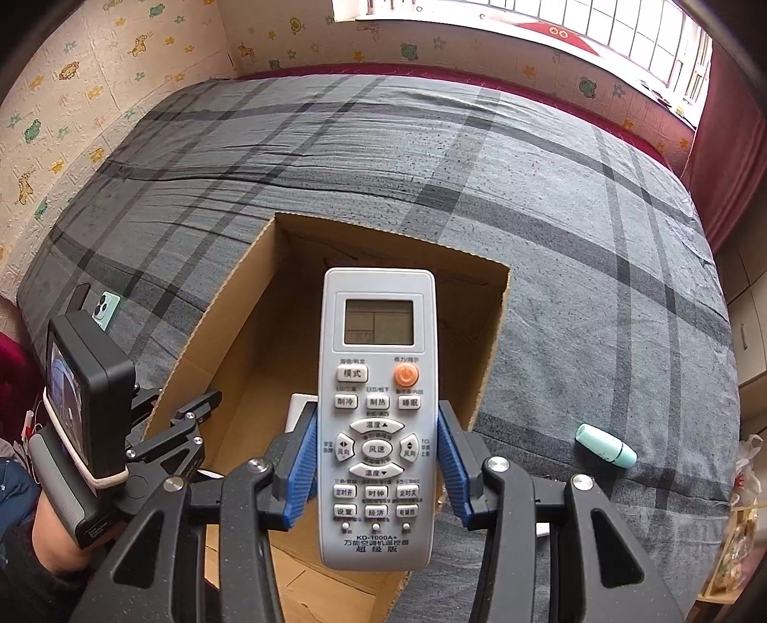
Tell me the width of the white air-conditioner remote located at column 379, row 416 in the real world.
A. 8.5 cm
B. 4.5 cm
B. 4.5 cm
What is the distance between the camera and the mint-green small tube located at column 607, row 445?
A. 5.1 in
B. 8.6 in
B. 8.6 in
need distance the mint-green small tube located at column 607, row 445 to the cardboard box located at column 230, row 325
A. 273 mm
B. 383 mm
B. 383 mm
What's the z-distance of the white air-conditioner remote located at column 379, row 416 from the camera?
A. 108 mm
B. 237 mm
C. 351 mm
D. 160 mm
A. 108 mm
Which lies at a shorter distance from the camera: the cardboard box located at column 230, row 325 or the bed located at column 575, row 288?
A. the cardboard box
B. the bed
A. the cardboard box
